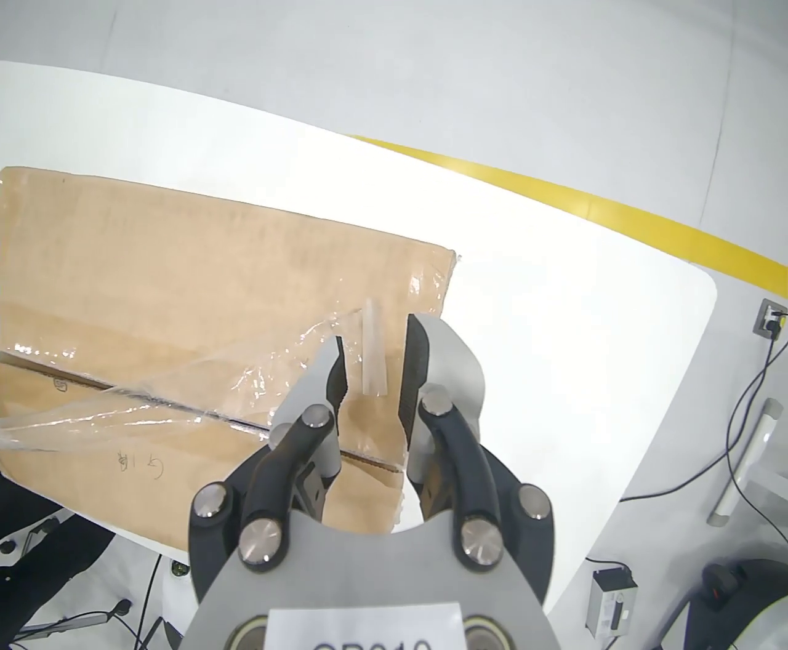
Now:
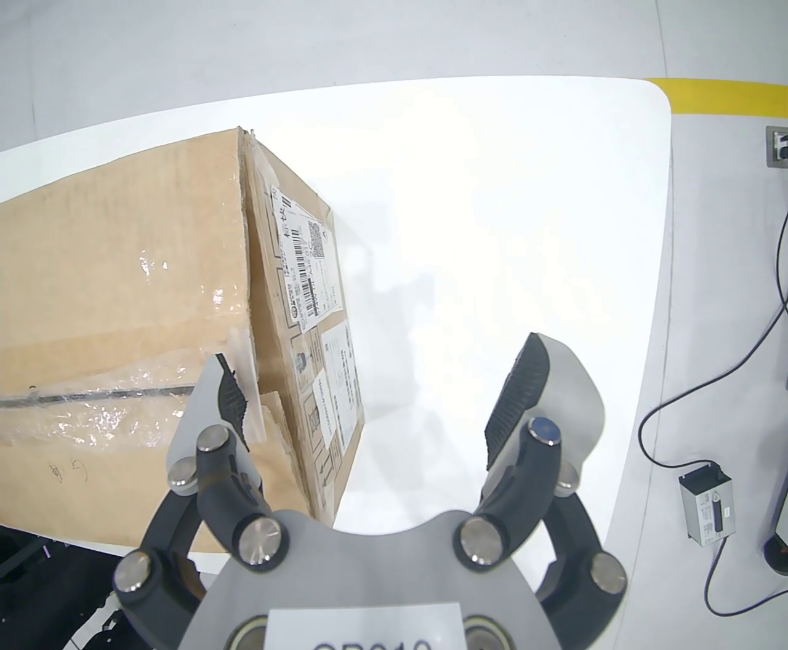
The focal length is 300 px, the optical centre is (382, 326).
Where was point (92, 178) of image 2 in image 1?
[298, 227]
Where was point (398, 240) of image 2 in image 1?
[470, 322]
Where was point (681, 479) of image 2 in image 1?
[595, 573]
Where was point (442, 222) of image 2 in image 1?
[512, 321]
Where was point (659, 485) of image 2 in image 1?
[574, 573]
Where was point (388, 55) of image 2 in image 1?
[474, 113]
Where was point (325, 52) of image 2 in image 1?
[420, 86]
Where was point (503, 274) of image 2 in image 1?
[545, 381]
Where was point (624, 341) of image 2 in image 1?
[617, 466]
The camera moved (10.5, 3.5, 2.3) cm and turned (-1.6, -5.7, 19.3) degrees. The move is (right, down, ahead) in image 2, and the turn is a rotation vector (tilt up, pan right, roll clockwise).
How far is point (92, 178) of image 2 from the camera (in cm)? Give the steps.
Match in image 1: (298, 227)
Lens distortion: too large to triangulate
Depth: about 14.8 cm
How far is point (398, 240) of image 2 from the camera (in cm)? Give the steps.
Match in image 1: (470, 322)
Lens distortion: small
Corrected for the turn = (470, 322) rotated by (1.6, 5.7, -19.3) degrees = (495, 278)
Shift in x = 495 - 398 = 97 px
Pixels from centre = 495 - 382 = 113 px
Depth = (focal length * move right - pixels from centre * move ahead) / shift = (300 * 10.5 - 113 * 2.3) / 97 = (3150 - 259.9) / 97 = 2890.1 / 97 = 29.8 cm
